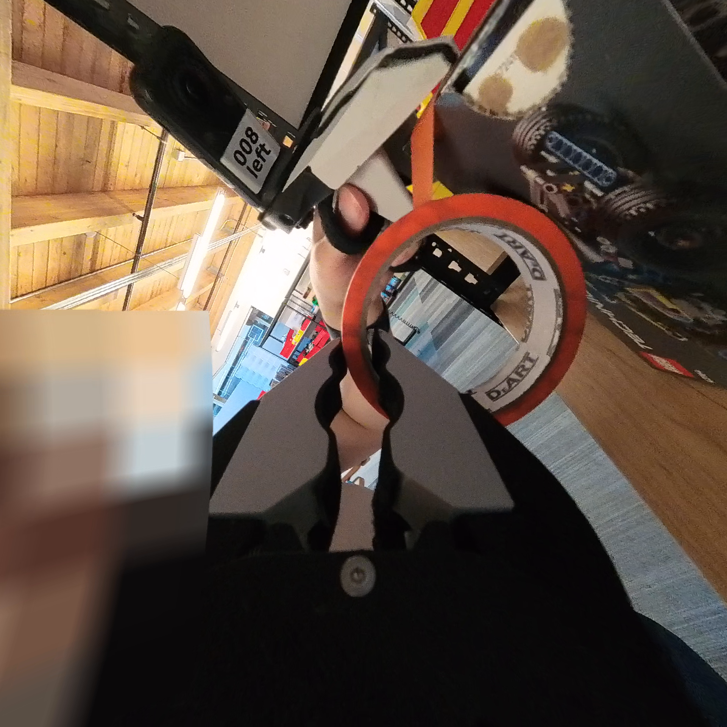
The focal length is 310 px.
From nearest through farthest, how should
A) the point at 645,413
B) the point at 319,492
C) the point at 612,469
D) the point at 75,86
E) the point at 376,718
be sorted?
the point at 376,718 → the point at 319,492 → the point at 645,413 → the point at 612,469 → the point at 75,86

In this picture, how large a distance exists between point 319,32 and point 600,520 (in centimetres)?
204.1

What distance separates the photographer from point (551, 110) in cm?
7.4

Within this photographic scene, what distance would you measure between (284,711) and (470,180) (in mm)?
152

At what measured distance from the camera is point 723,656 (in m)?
0.807

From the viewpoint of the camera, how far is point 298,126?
49.67 inches

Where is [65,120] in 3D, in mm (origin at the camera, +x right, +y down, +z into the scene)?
(-2138, -1741, 2190)

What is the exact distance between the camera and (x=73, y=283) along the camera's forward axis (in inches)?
119.08

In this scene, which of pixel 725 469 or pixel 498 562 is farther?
pixel 725 469

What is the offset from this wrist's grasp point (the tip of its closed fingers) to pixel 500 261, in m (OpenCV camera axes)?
(0.192, -0.129, 0.270)

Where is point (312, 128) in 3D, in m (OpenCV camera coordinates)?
(-0.030, -0.138, 0.179)

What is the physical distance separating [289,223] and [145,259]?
474.3cm

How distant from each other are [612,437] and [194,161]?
16.876ft

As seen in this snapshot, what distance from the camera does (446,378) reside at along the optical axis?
276.4cm

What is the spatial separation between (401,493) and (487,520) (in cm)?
1.8

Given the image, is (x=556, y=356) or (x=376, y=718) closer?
(x=376, y=718)

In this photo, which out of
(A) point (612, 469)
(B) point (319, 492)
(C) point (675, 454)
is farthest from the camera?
(A) point (612, 469)

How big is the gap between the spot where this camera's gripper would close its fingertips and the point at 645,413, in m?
0.170

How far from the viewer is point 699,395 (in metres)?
0.159

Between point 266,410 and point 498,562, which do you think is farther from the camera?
point 266,410

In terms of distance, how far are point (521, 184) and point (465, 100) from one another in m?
0.032

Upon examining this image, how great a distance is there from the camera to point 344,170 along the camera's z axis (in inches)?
5.18

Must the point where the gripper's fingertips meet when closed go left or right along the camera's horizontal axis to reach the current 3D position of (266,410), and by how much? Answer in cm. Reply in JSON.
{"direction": "left", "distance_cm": 2.7}

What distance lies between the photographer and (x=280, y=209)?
0.162m

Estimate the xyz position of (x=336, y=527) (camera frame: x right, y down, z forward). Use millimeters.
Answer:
(-30, 180, 334)

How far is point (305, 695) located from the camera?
0.039 metres

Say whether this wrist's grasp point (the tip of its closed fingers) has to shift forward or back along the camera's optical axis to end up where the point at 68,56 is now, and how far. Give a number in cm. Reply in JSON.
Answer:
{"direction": "forward", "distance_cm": 184.3}
